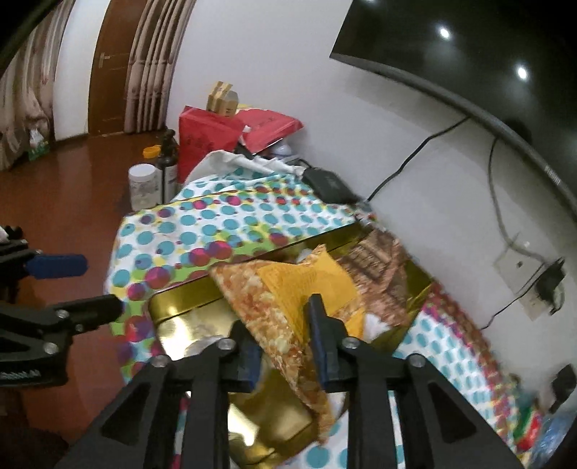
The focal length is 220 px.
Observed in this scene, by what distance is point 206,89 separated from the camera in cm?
106.3

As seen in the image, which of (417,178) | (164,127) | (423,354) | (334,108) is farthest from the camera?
(164,127)

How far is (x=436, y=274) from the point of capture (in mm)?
395

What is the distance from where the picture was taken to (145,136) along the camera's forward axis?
1935 millimetres

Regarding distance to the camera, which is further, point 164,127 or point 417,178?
point 164,127

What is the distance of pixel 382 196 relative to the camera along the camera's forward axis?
0.465 m

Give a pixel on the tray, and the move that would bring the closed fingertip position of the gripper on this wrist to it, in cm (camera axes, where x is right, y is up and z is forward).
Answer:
(187, 293), offset (-8.8, -0.6, 4.7)

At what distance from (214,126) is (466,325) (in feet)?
2.192

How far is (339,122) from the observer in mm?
495

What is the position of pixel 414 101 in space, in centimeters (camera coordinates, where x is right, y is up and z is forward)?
(26.6, 30.0, 33.4)

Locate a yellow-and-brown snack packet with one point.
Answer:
(300, 277)

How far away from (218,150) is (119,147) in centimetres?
214.9

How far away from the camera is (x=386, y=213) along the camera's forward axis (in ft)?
1.532

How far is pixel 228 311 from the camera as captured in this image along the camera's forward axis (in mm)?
216

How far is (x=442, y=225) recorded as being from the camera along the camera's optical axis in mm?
369

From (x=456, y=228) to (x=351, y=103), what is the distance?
37.9cm

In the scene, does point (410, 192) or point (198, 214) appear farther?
point (410, 192)

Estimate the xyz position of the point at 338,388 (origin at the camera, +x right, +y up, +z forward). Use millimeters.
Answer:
(18, -51, 66)

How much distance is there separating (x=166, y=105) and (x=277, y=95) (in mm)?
2228
